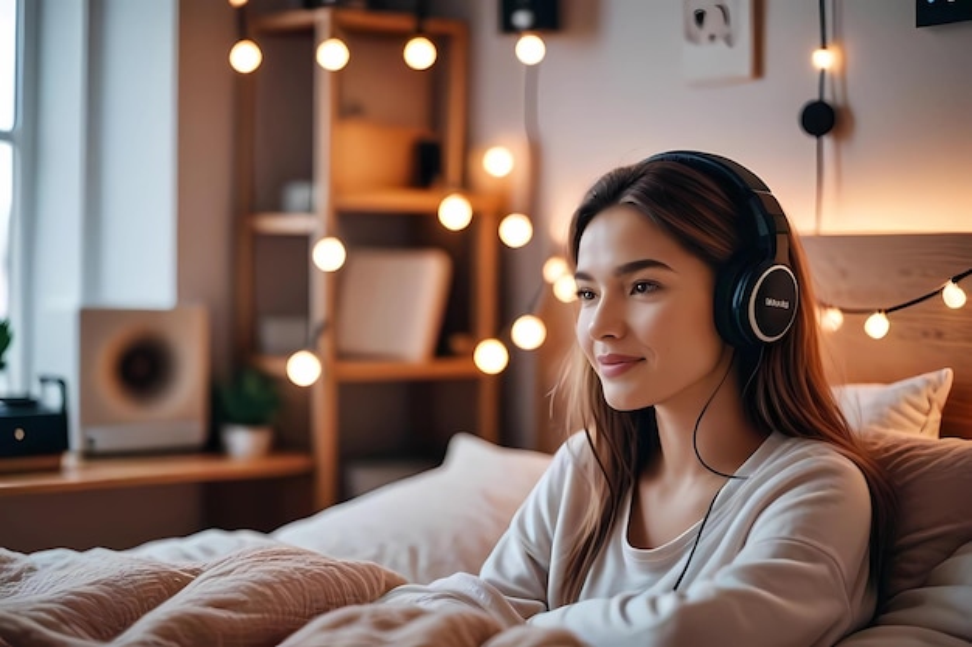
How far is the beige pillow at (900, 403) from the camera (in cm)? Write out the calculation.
Edge pixels: (835, 397), (953, 378)
Actual size: about 16.6 cm
Size in the image = sqrt((953 - 835)^2 + (397 - 378)^2) = 120 px
Focal length: about 1230 px
Depth = focal length * actual size / size in the image = 1230 * 16.6 / 120 = 170.2 cm
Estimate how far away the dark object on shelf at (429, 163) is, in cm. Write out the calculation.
Edge pixels: (428, 139), (427, 187)
Actual size: about 11.2 cm
Size in the image = sqrt((428 - 427)^2 + (187 - 139)^2) = 48 px
Depth = focal length * actual size / size in the image = 1230 * 11.2 / 48 = 287.0 cm
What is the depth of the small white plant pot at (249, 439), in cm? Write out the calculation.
Edge pixels: (220, 439), (272, 442)
Actual size: about 11.2 cm
Size in the image = sqrt((272 - 220)^2 + (442 - 439)^2) = 52 px
Depth = focal length * actual size / size in the image = 1230 * 11.2 / 52 = 264.9 cm
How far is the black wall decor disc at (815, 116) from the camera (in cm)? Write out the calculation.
Edge pixels: (817, 99), (817, 138)
Actual size: about 6.2 cm
Size in the image = 138 - 99 = 39 px
Depth = focal length * actual size / size in the image = 1230 * 6.2 / 39 = 195.5 cm
